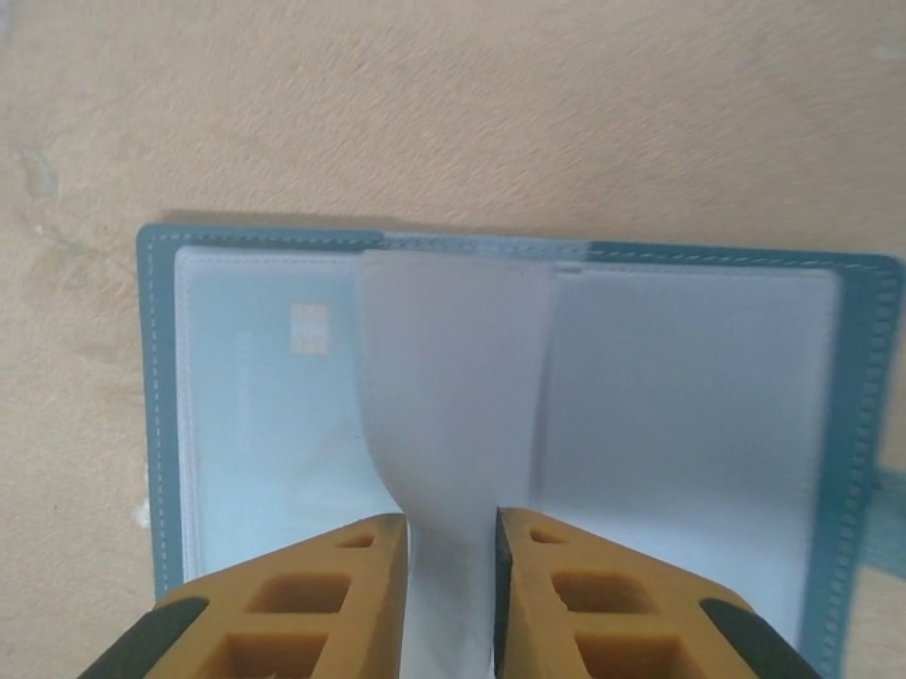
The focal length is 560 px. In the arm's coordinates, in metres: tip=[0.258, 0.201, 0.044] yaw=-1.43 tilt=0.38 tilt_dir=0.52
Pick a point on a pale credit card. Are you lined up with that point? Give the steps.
Pale credit card: at (269, 409)
Going straight down, the gripper lands at: (476, 468)
Error right in the picture ≈ -0.049 m
Error up in the picture ≈ 0.013 m
Picture right, in the arm's axes = (cos(yaw), sin(yaw)) = (cos(-1.43), sin(-1.43)) = (0.140, -0.990)
Picture up, in the arm's axes = (-sin(yaw), cos(yaw)) = (0.990, 0.140)
Move = error right · picture right + error up · picture up = -0.049 · (0.140, -0.990) + 0.013 · (0.990, 0.140) = (0.006, 0.050) m
Target = tip + move = (0.258, 0.201) + (0.006, 0.050) = (0.264, 0.251) m
Distance to move = √(0.006² + 0.050²) = 0.050 m
Lined up (within 0.02 m)? 0.050 ≥ 0.02, so no
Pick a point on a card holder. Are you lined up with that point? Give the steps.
Card holder: at (159, 423)
Going straight down, the gripper lands at: (476, 468)
Error right in the picture ≈ -0.079 m
Error up in the picture ≈ 0.008 m
Picture right, in the arm's axes = (cos(yaw), sin(yaw)) = (cos(-1.43), sin(-1.43)) = (0.140, -0.990)
Picture up, in the arm's axes = (-sin(yaw), cos(yaw)) = (0.990, 0.140)
Move = error right · picture right + error up · picture up = -0.079 · (0.140, -0.990) + 0.008 · (0.990, 0.140) = (-0.003, 0.079) m
Target = tip + move = (0.258, 0.201) + (-0.003, 0.079) = (0.255, 0.280) m
Distance to move = √((-0.003)² + 0.079²) = 0.079 m
Lined up (within 0.02 m)? 0.079 ≥ 0.02, so no
